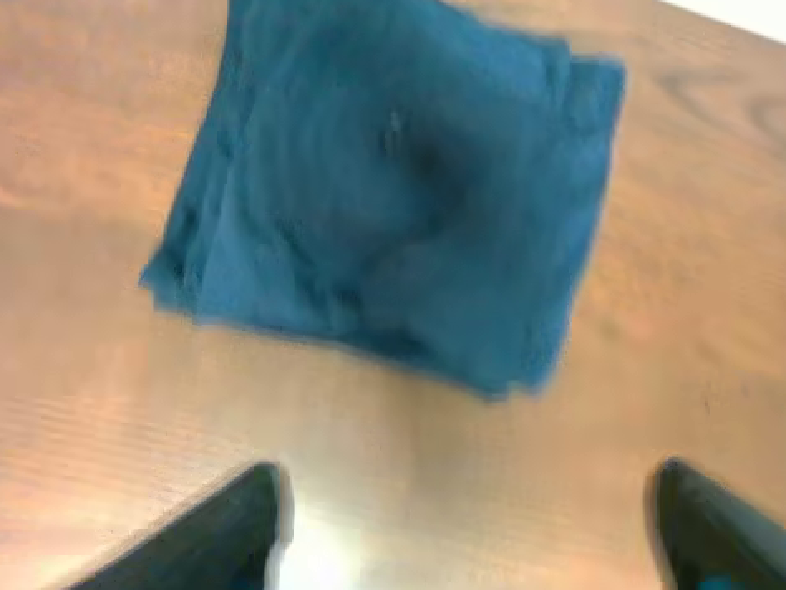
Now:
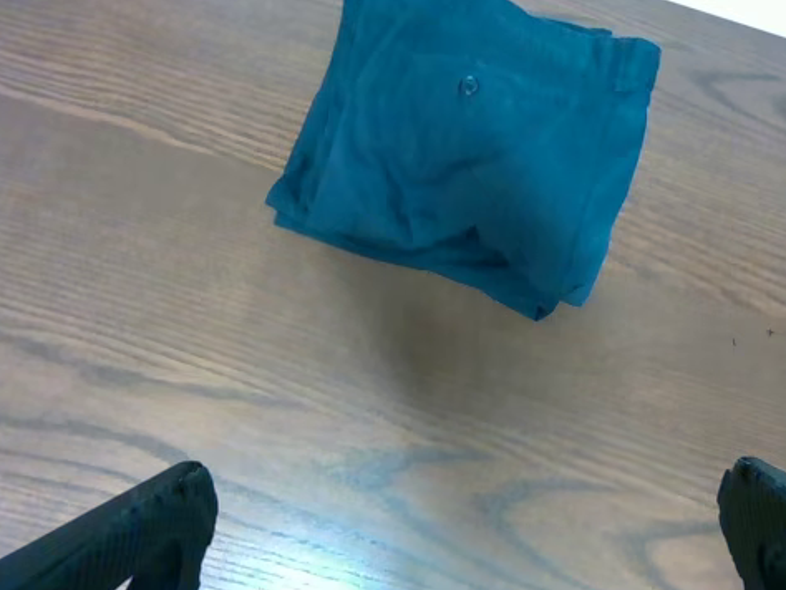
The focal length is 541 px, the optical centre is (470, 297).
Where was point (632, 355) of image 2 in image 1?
[596, 431]
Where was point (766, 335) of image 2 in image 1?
[739, 392]
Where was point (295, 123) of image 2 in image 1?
[176, 164]
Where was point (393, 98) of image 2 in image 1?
[295, 149]
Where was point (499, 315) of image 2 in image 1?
[443, 398]
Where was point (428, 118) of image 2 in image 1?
[341, 176]
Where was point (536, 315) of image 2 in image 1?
[486, 396]
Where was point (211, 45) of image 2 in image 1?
[52, 57]
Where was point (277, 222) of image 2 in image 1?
[158, 306]
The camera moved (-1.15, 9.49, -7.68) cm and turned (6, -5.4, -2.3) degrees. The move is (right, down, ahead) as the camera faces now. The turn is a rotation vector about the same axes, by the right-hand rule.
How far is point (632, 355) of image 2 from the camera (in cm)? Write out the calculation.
Match in image 1: (596, 431)
Lens distortion: small
Without the rotation = (596, 431) rotated by (-6, 5.4, 2.3) degrees = (649, 504)
Parallax in y = 504 - 355 = 149 px
Pixels from centre = 504 - 297 = 207 px
Depth = (focal length * move down - pixels from centre * move ahead) / parallax = (541 * 9.49 - 207 * (-7.68)) / 149 = (5134.09 - (-1589.76)) / 149 = 6723.85 / 149 = 45.1 cm
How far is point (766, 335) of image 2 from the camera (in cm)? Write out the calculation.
Match in image 1: (739, 392)
Lens distortion: small
Without the rotation = (739, 392) rotated by (-6, 5.4, 2.3) degrees = (809, 472)
Parallax in y = 472 - 335 = 137 px
Pixels from centre = 472 - 297 = 175 px
Depth = (focal length * move down - pixels from centre * move ahead) / parallax = (541 * 9.49 - 175 * (-7.68)) / 137 = (5134.09 - (-1344)) / 137 = 6478.09 / 137 = 47.3 cm
